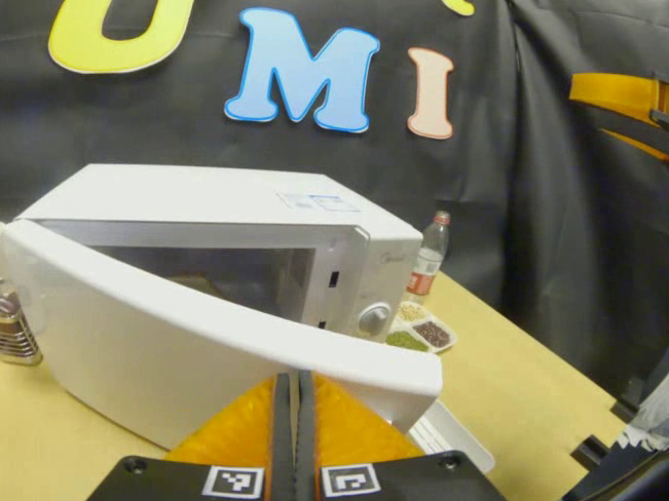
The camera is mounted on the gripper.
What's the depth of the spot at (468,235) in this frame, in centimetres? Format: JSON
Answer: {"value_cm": 101.8}
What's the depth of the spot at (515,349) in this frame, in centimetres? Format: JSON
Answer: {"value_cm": 62.0}
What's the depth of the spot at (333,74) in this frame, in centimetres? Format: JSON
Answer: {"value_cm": 69.8}
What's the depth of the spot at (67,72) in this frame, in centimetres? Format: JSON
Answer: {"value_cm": 38.5}
